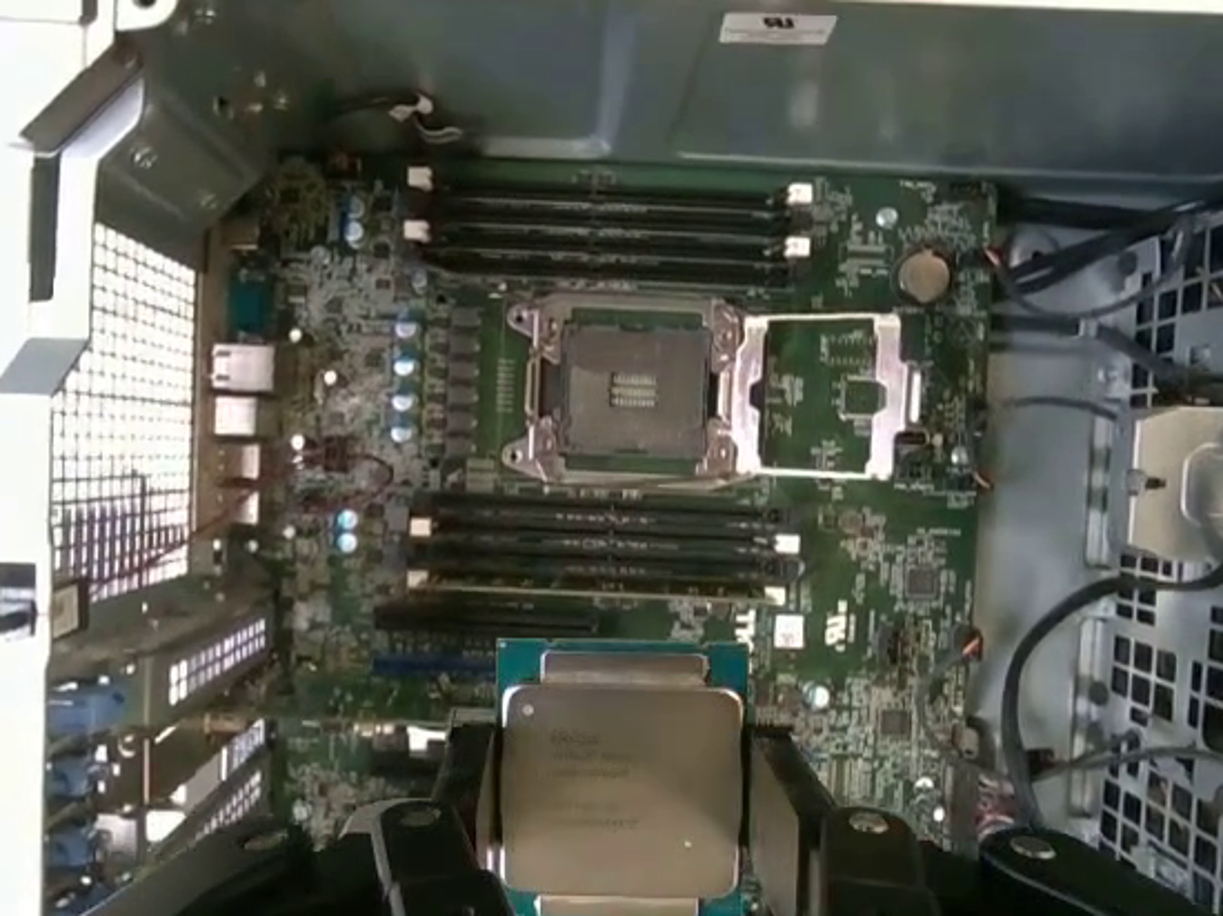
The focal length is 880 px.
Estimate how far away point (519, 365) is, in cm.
35.6
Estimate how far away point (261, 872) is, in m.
0.096
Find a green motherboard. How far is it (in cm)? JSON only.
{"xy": [766, 479], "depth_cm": 35.8}
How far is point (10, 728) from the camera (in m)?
0.211
